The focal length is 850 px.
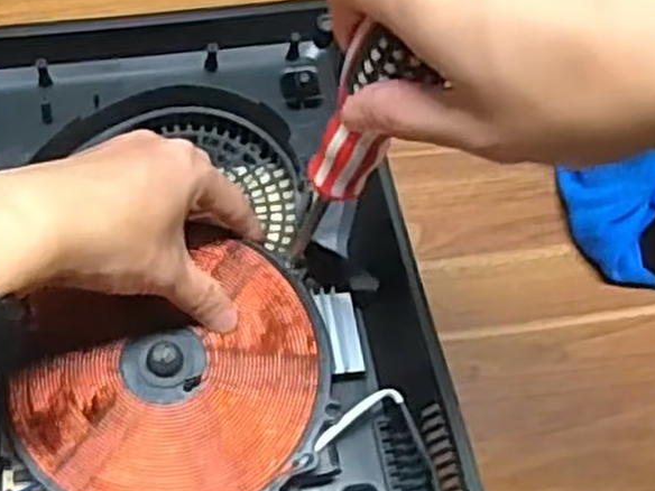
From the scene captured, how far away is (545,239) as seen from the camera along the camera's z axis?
1.759ft

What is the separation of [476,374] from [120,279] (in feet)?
0.725

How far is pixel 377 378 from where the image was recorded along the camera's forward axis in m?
0.453

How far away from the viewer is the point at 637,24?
230 millimetres

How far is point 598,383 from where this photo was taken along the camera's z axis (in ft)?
1.617

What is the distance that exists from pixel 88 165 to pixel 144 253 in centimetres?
4.4

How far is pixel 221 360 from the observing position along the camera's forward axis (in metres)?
0.412

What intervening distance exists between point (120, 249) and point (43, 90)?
20.2 centimetres

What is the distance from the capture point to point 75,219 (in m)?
0.324

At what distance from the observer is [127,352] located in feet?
1.339

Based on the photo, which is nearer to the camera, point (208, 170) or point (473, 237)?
point (208, 170)

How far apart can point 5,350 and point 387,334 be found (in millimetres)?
212

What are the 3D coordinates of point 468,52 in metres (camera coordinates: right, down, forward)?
(0.039, -0.055, 0.251)

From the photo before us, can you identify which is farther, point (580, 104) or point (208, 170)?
point (208, 170)

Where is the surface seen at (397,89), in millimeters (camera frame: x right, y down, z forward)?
(23, -53, 298)

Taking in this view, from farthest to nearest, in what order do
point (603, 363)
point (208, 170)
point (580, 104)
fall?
point (603, 363), point (208, 170), point (580, 104)

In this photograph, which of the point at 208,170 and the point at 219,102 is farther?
the point at 219,102

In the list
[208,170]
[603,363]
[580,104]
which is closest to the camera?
[580,104]

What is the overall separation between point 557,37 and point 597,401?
0.989 ft

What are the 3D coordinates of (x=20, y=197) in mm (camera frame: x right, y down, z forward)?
(-119, -19, 319)

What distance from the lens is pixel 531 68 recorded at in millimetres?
244

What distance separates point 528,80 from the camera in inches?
9.65

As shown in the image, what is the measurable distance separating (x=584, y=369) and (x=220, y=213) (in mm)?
227
